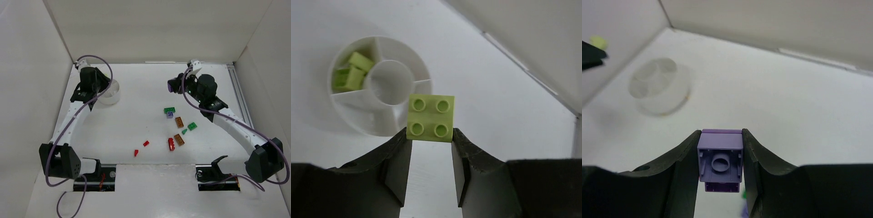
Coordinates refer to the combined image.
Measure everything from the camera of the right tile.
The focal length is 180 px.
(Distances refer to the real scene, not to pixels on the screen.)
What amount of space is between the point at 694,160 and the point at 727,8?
0.575m

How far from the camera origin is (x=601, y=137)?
1.768 feet

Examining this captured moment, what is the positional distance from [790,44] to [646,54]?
0.543 metres

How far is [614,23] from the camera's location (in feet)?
2.079

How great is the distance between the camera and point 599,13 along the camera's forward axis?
589 millimetres

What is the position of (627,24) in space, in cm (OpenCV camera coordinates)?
(-38.2, -32.3, 67.0)

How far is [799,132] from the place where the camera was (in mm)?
407

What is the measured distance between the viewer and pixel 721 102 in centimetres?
50.2

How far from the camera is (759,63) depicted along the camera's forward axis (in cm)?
54.6

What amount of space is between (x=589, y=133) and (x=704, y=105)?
1.258ft

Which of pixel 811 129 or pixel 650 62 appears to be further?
pixel 650 62

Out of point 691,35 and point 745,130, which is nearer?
point 745,130

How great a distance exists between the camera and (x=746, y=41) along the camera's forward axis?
24.69 inches

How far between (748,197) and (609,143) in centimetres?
55.8

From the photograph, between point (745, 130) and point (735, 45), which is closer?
point (745, 130)

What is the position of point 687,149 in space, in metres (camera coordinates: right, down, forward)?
(-0.023, 0.022, 0.100)

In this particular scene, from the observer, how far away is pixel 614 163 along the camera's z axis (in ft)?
1.574
